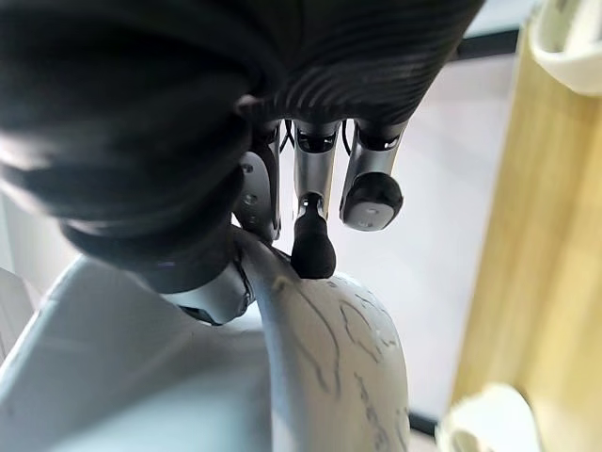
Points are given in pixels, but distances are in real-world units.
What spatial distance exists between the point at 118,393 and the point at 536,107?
0.406 meters

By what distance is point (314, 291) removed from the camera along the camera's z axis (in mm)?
101

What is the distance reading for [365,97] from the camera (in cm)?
6.7

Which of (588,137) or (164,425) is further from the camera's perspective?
(588,137)

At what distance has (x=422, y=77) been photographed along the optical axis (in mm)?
63

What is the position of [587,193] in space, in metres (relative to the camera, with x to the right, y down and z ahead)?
(0.279, -0.039, 0.263)

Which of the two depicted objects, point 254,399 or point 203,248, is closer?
point 203,248

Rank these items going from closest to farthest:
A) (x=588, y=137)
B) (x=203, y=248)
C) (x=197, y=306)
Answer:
(x=203, y=248) < (x=197, y=306) < (x=588, y=137)

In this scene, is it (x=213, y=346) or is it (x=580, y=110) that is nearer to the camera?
(x=213, y=346)

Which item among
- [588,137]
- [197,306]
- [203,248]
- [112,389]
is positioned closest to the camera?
[203,248]

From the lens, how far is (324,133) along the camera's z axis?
0.101 m

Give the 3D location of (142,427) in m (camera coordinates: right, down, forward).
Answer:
(-0.056, 0.072, 0.105)

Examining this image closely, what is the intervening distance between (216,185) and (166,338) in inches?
2.87

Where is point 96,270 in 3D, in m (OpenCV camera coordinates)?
(-0.066, 0.012, 0.096)

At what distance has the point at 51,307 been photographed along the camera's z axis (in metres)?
0.105

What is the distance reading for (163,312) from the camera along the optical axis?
103 millimetres

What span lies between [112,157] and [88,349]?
0.098 m

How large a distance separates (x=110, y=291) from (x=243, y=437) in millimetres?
63

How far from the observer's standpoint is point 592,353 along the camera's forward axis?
0.231m

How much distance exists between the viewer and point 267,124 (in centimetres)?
8.1

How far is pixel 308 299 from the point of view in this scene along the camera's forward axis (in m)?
0.095

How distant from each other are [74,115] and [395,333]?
13.6 centimetres
